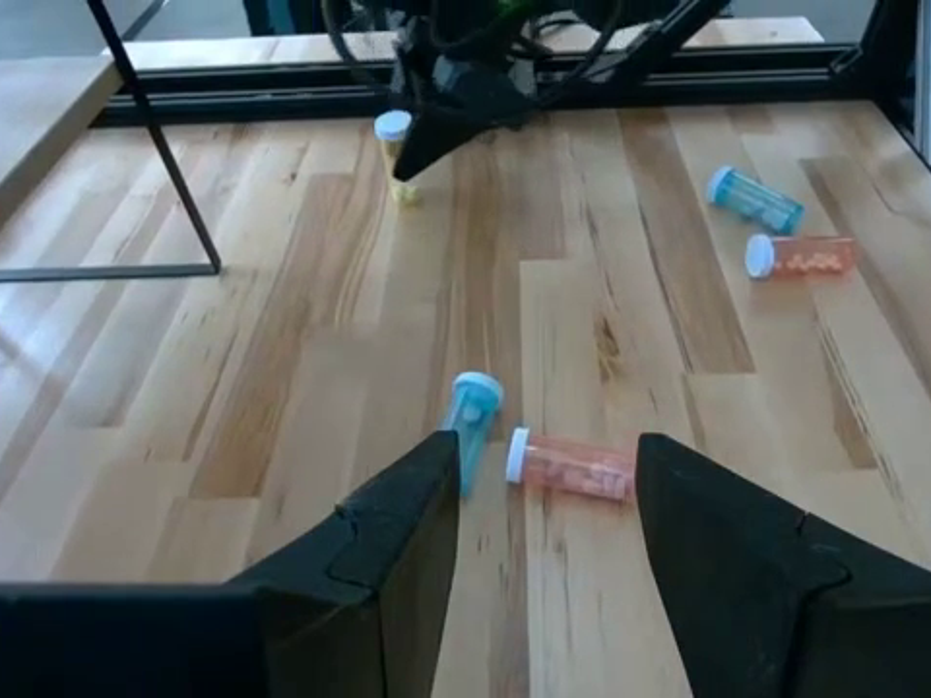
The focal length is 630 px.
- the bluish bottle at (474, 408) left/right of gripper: Left.
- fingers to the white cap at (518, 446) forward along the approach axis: 17.0 centimeters.
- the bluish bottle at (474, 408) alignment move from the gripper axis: 2.5 centimeters to the left / 8.2 centimeters down.
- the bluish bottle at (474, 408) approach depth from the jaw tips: 20.0 centimeters.
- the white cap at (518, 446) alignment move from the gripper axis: 0.3 centimeters to the left / 8.8 centimeters down.
